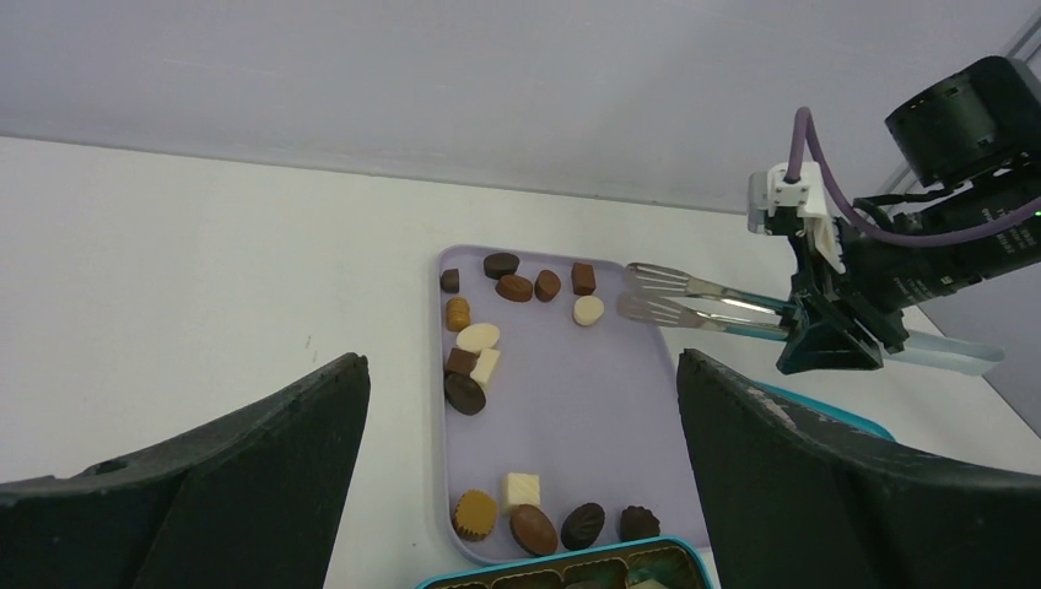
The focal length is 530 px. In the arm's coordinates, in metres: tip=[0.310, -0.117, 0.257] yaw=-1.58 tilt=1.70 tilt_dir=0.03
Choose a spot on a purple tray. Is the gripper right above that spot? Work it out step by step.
Purple tray: at (576, 423)
Spot straight below the gripper: below the picture
Error right in the picture ~ 0.106 m
Error up in the picture ~ 0.150 m
Picture right, in the arm's axes = (cos(yaw), sin(yaw)) = (cos(-1.58), sin(-1.58)) = (-0.009, -1.000)
Picture up, in the arm's axes = (-sin(yaw), cos(yaw)) = (1.000, -0.009)
Move = error right * picture right + error up * picture up = 0.106 * (-0.009, -1.000) + 0.150 * (1.000, -0.009) = (0.149, -0.107) m
Target = tip + move = (0.310, -0.117) + (0.149, -0.107) = (0.459, -0.224) m
Length of the move = sqrt(0.149**2 + (-0.107)**2) = 0.183 m
Lined up (within 0.02 m)? 0.183 >= 0.02, so no
